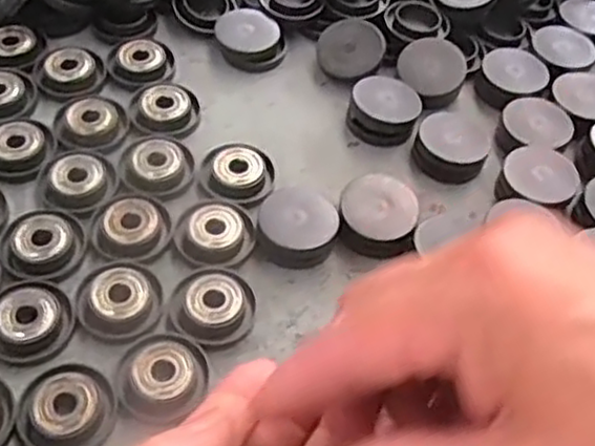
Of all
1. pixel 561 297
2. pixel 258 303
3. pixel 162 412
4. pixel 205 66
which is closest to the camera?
pixel 561 297

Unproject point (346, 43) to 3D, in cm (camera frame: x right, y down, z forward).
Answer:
(2.4, -8.8, 36.6)

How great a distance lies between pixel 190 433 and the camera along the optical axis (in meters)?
0.192

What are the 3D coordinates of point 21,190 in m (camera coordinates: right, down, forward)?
(-0.117, -0.014, 0.312)

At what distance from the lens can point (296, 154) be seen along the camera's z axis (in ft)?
1.119

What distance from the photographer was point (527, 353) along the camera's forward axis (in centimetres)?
15.2

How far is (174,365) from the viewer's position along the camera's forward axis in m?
0.264

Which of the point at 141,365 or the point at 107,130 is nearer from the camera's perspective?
the point at 141,365

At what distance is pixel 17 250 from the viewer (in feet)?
0.940

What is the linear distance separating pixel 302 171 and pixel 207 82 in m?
0.072

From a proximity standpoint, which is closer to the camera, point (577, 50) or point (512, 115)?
point (512, 115)

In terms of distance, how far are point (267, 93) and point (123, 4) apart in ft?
0.282

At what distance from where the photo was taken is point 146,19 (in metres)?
0.379

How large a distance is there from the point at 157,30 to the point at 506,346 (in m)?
0.285

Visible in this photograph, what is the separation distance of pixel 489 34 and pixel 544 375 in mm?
287

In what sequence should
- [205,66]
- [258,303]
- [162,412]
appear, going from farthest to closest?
[205,66]
[258,303]
[162,412]

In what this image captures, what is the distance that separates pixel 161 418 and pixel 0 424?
54mm

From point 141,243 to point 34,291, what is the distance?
45mm

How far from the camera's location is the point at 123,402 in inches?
10.22

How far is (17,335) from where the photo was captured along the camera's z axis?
0.873 feet

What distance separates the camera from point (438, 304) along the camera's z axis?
163mm

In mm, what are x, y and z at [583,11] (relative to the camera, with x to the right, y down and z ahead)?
(158, -117, 415)

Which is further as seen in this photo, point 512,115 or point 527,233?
point 512,115
